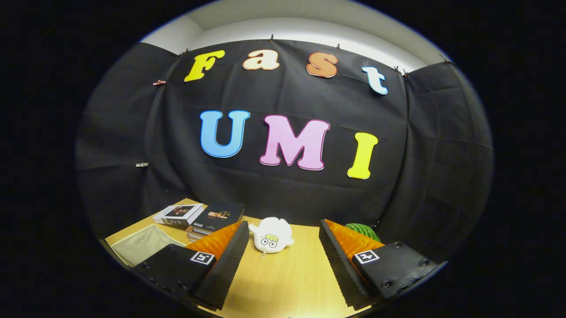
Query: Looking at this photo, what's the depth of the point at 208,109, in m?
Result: ~0.754 m
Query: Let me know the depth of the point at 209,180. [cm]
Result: ~81.6 cm
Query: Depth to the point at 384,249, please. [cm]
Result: ~6.3 cm
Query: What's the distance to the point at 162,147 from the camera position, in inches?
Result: ~30.4 in
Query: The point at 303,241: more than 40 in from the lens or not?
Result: no
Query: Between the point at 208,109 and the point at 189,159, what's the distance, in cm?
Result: ~38.7 cm
